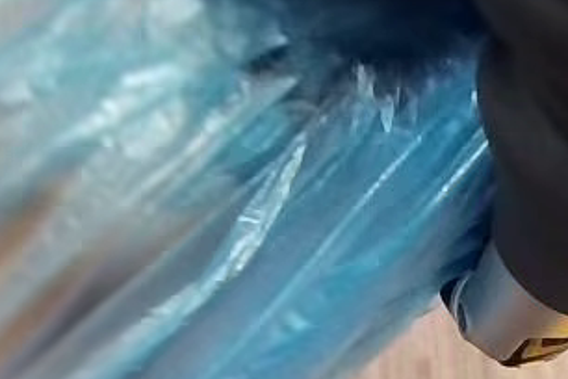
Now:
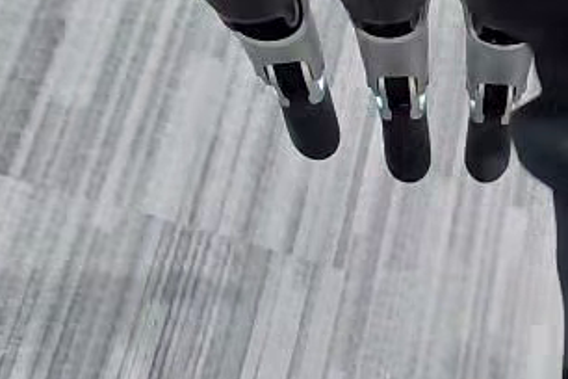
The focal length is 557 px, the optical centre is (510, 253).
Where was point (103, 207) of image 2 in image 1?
out of view
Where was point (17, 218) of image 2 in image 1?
out of view
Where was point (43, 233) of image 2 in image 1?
out of view
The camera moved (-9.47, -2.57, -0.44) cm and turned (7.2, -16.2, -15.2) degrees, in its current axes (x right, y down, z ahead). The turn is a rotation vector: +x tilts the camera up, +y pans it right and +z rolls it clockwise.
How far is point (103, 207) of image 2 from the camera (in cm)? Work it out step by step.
Same point in image 1: out of view, so can't triangulate
Depth ≈ 51.9 cm
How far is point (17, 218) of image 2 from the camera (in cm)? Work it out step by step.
Same point in image 1: out of view, so can't triangulate
Depth ≈ 49.0 cm
